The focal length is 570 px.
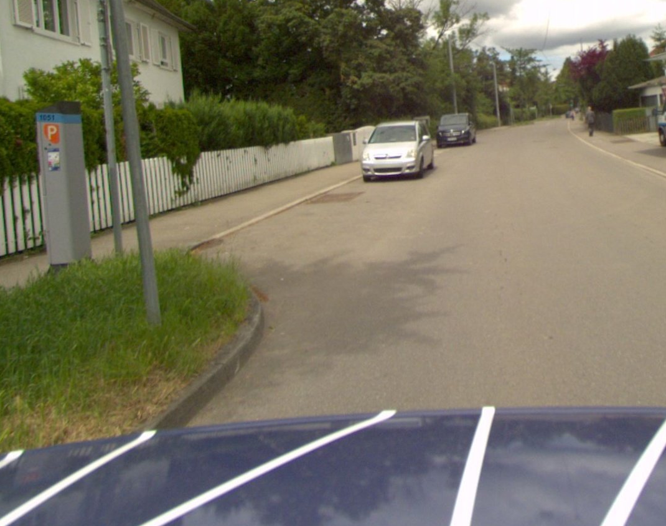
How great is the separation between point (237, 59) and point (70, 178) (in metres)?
25.7

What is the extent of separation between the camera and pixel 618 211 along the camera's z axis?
8753 mm

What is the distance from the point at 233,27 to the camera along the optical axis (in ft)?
89.6

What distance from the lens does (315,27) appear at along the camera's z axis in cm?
2636

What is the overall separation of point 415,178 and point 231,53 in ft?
52.5

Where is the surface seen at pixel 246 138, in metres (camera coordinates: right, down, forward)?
(-2.08, -3.16, 15.25)

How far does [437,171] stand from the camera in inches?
702

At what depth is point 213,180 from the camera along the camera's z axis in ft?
44.7

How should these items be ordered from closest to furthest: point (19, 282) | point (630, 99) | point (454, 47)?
point (19, 282), point (630, 99), point (454, 47)

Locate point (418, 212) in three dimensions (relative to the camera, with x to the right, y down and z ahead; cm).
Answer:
(158, -85, 1045)

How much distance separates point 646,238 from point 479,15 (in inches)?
1931

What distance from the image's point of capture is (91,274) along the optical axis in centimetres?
707

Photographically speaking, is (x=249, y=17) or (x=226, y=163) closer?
(x=226, y=163)

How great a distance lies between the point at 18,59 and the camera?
15693 millimetres

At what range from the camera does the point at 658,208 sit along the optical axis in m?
8.76

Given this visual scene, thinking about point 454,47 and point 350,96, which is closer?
point 350,96

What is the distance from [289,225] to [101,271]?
154 inches

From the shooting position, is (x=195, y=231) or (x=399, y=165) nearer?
(x=195, y=231)

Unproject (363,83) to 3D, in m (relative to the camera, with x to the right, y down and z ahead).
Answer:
(1.40, -8.29, 26.45)

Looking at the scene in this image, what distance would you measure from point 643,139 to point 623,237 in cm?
1978

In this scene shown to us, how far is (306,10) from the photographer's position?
1048 inches

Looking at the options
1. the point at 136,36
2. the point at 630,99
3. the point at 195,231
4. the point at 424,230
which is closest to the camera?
the point at 424,230

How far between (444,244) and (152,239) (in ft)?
15.9
